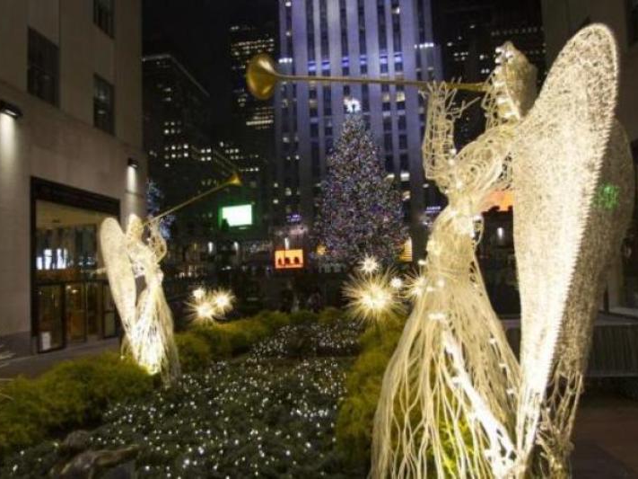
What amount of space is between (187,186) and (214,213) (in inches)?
132

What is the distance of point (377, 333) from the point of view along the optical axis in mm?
10620

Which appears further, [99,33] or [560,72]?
[99,33]

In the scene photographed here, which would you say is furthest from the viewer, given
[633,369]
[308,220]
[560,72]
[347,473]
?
[308,220]

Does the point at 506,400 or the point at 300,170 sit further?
the point at 300,170

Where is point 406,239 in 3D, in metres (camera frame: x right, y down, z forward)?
(6.50, 0.00, 40.56)

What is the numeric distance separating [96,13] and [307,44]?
58219 millimetres

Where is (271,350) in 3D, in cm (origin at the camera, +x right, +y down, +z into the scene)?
(-112, 259, 1285)

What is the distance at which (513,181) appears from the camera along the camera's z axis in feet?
9.50

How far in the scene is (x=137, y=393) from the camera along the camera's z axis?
789cm

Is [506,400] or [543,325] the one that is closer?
[543,325]

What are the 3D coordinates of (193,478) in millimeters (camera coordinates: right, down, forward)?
(-1051, 1997, 4569)

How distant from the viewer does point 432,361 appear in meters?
4.13

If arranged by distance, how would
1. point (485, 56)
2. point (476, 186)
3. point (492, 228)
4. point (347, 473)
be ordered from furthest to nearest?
point (485, 56)
point (492, 228)
point (347, 473)
point (476, 186)

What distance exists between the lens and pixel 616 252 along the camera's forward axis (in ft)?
8.15

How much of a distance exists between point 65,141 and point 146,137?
4518cm

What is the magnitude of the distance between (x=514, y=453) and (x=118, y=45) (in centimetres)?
2097

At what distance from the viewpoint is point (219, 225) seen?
35.9m

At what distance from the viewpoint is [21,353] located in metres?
13.8

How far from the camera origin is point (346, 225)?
37.2 meters

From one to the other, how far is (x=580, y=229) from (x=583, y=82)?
622mm

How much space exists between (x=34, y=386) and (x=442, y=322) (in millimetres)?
5591

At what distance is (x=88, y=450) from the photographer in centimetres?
399
